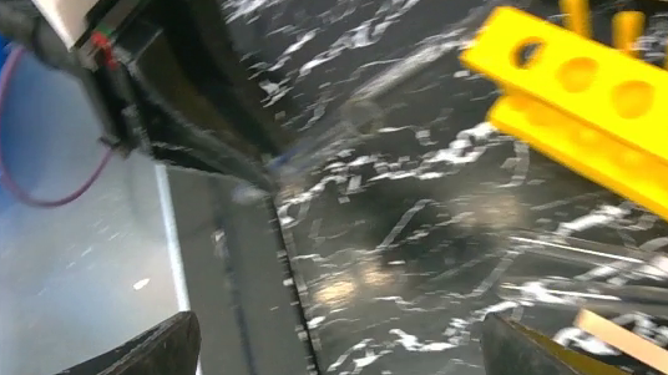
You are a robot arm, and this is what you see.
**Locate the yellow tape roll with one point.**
I'd need a view that shows the yellow tape roll, and this one doesn't.

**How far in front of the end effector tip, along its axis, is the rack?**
~148 mm.

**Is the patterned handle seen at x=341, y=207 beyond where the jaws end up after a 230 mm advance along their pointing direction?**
I don't see a patterned handle.

